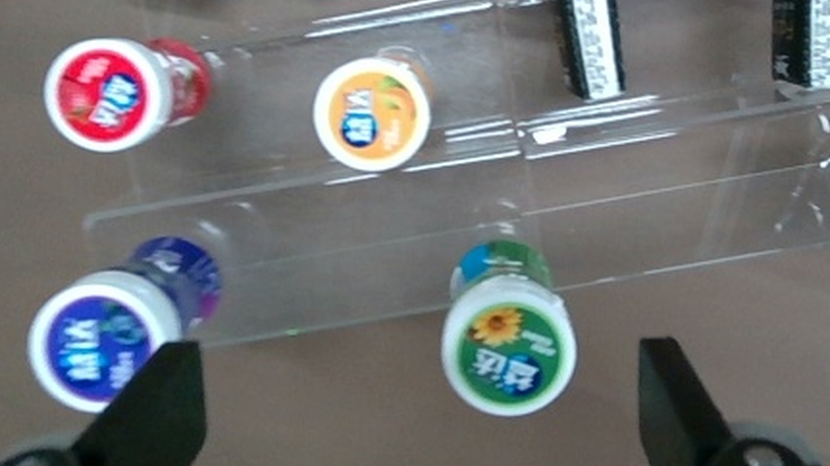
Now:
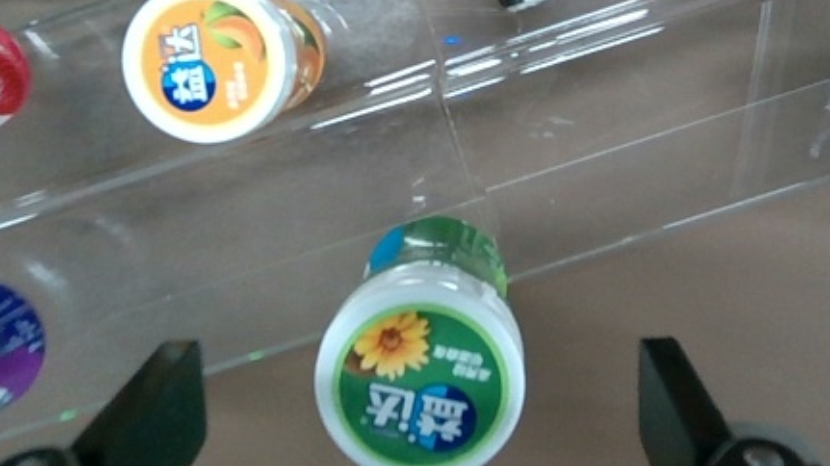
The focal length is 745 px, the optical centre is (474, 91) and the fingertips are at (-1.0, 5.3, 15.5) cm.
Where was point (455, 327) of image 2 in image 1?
[537, 320]
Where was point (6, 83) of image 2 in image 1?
[198, 95]
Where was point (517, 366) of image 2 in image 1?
[571, 350]
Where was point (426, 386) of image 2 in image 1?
[514, 354]
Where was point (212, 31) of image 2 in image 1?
[381, 96]
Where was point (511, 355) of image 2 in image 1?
[568, 342]
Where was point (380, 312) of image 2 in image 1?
[493, 305]
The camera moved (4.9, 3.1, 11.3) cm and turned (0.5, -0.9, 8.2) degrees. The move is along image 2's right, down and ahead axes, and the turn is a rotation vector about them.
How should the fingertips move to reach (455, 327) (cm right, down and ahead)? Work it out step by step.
Match in image 1: (537, 320)
Lens distortion: small
Corrected for the turn = (537, 320) rotated by (-0.5, 0.9, -8.2) degrees = (582, 315)
Disparity in x = 582 − 455 = 127 px
Pixels from centre = 582 − 474 = 108 px
Depth = (focal length × move right − pixels from centre × move ahead) ÷ disparity = (745 × 4.9 − 108 × 11.3) ÷ 127 = (3650.5 − 1220.4) ÷ 127 = 2430.1 ÷ 127 = 19.1 cm
Right of the camera = (x − centre x) × depth ÷ focal length = (455 − 474) × 19.1 ÷ 745 = -0.5 cm
Down from the camera = (y − centre y) × depth ÷ focal length = (327 − 91) × 19.1 ÷ 745 = 6.1 cm
From the fingertips = (right, down, depth) − fingertips = (-0.5, 6.1, 19.1) − (-1.0, 5.3, 15.5) = (0.5, 0.8, 3.6) cm
Between the fingers? no
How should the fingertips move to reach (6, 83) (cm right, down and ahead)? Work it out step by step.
Match in image 1: (198, 95)
Lens distortion: small
Corrected for the turn = (198, 95) rotated by (-0.5, 0.9, -8.2) degrees = (215, 140)
Disparity in x = 215 − 6 = 209 px
Pixels from centre = 215 − 474 = -259 px
Depth = (focal length × move right − pixels from centre × move ahead) ÷ disparity = (745 × 4.9 − (-259) × 11.3) ÷ 209 = (3650.5 − (-2926.7)) ÷ 209 = 6577.2 ÷ 209 = 31.5 cm
Right of the camera ≈ -20.0 cm
Down from the camera ≈ -0.3 cm
From the fingertips = (right, down, depth) − fingertips = (-20.0, -0.3, 31.5) − (-1.0, 5.3, 15.5) = (-19.0, -5.6, 16.0) cm
Between the fingers? no
